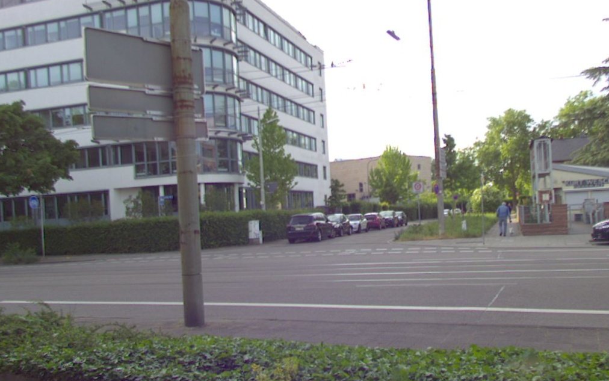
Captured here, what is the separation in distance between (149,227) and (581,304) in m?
25.8

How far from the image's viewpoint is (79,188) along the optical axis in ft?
144

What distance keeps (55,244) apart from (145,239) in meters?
6.02

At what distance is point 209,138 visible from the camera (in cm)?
998

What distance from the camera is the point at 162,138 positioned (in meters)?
9.42

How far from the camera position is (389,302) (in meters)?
11.4

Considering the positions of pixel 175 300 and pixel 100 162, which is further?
pixel 100 162

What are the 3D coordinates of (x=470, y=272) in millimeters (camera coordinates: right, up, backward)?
(4257, -2058, -15255)

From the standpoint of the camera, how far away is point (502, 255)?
20.6 metres

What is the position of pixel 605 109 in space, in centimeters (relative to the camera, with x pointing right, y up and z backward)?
(3721, 970, -7419)

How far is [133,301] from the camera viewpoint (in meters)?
13.6

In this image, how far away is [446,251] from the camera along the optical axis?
23.7 metres

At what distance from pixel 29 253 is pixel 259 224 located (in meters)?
12.4

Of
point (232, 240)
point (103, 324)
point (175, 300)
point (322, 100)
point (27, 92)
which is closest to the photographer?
point (103, 324)

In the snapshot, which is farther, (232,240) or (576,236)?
(232,240)

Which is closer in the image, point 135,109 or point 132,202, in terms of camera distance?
point 135,109

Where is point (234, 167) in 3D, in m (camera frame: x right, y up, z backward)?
(-5.03, 1.64, -43.59)

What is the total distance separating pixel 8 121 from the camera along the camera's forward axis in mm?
31136

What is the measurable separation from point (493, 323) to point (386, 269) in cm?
867

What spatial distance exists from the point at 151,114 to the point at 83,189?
36961mm

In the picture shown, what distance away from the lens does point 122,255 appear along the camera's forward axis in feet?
108

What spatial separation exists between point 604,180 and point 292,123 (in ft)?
105

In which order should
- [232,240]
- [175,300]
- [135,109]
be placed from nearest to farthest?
[135,109] → [175,300] → [232,240]
